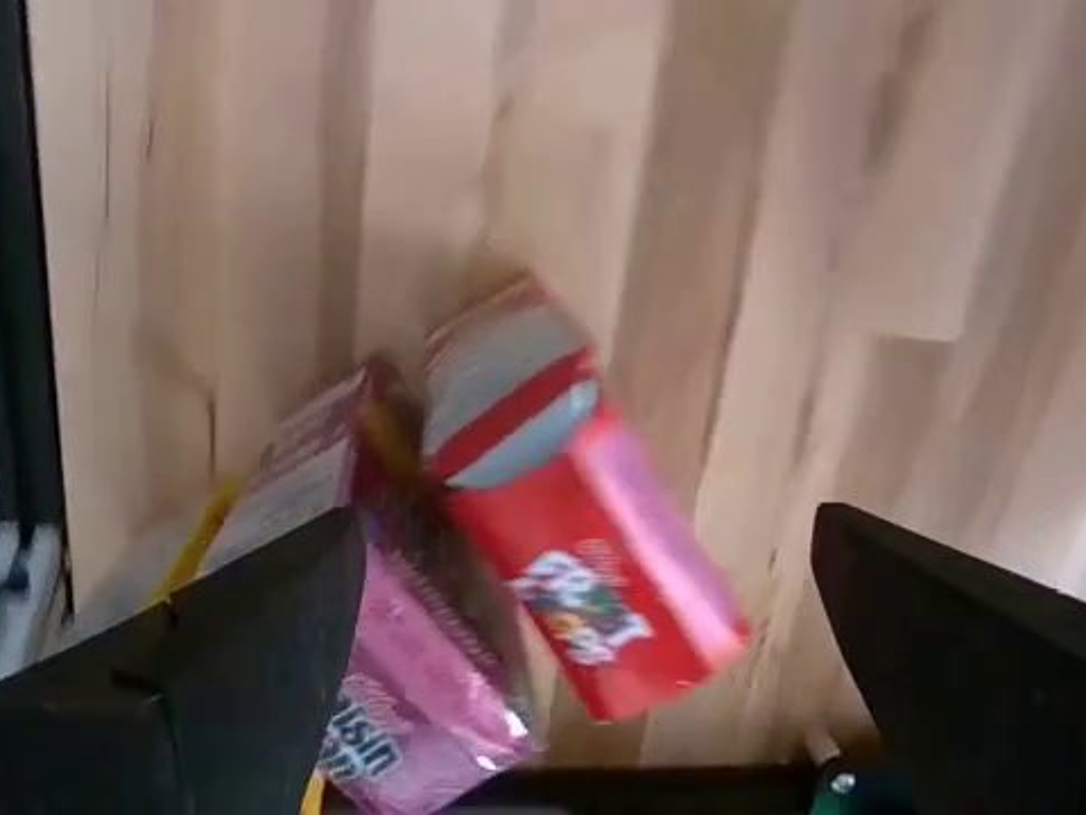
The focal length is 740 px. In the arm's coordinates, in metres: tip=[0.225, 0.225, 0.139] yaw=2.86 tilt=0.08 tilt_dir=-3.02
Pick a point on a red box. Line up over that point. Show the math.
Red box: pixel (571, 533)
Going straight down, the gripper lands at: (577, 462)
Error right in the image ~ -0.001 m
Error up in the image ~ -0.014 m
Image right, in the arm's axes = (cos(yaw), sin(yaw)) = (cos(2.86), sin(2.86)) = (-0.961, 0.278)
Image up, in the arm's axes = (-sin(yaw), cos(yaw)) = (-0.278, -0.961)
Move = error right * image right + error up * image up = -0.001 * (-0.961, 0.278) + (-0.014) * (-0.278, -0.961) = (0.005, 0.013) m
Goal = tip + move = (0.225, 0.225) + (0.005, 0.013) = (0.230, 0.238) m
Length of the move = sqrt(0.005**2 + 0.013**2) = 0.014 m
Lined up already (within 0.02 m)? 0.014 < 0.02, so yes
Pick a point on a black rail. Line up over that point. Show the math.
Black rail: pixel (5, 295)
Going straight down, the gripper lands at: (577, 462)
Error right in the image ~ -0.166 m
Error up in the image ~ 0.011 m
Image right, in the arm's axes = (cos(yaw), sin(yaw)) = (cos(2.86), sin(2.86)) = (-0.961, 0.278)
Image up, in the arm's axes = (-sin(yaw), cos(yaw)) = (-0.278, -0.961)
Move = error right * image right + error up * image up = -0.166 * (-0.961, 0.278) + 0.011 * (-0.278, -0.961) = (0.156, -0.057) m
Goal = tip + move = (0.225, 0.225) + (0.156, -0.057) = (0.381, 0.168) m
Length of the move = sqrt(0.156**2 + (-0.057)**2) = 0.166 m
Lined up already (within 0.02 m)? 0.166 >= 0.02, so no
